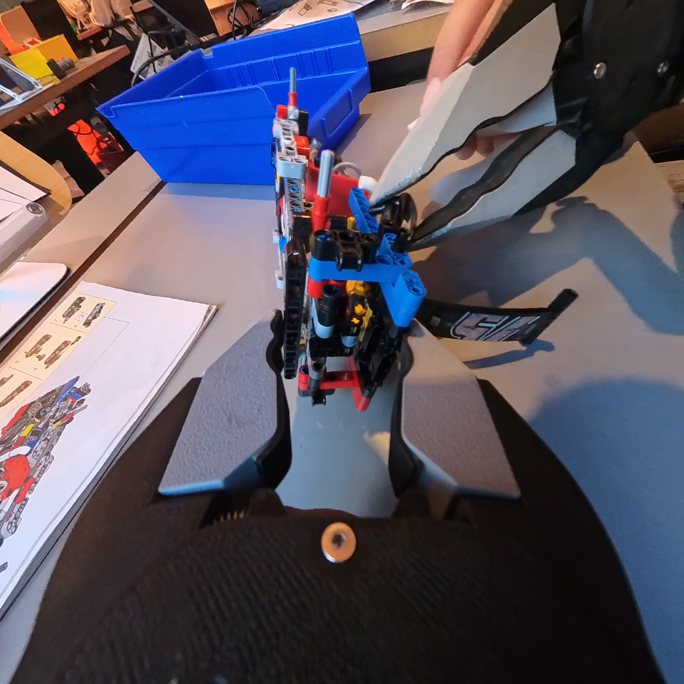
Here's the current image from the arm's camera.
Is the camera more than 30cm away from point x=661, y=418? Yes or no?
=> no
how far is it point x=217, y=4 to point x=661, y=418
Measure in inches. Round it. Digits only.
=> 169
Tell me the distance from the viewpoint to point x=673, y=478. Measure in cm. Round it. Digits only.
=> 13
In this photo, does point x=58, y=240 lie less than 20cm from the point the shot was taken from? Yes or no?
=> no
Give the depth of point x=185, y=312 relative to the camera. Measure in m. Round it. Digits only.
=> 0.27
